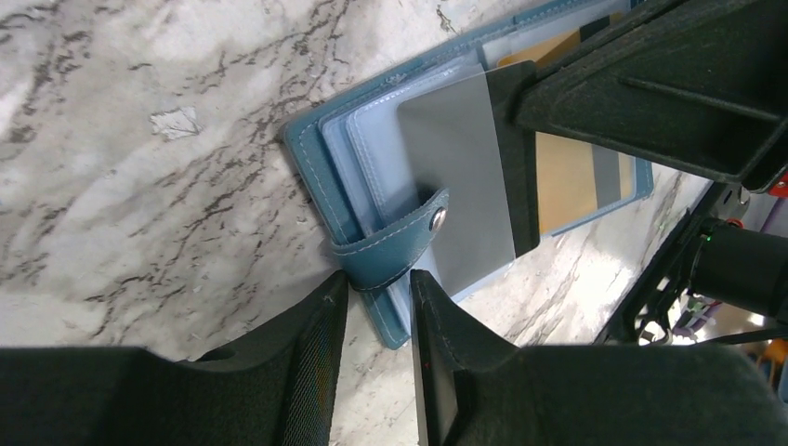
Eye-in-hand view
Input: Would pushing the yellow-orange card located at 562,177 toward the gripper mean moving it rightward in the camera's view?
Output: No
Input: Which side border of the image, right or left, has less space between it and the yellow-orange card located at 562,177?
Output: Right
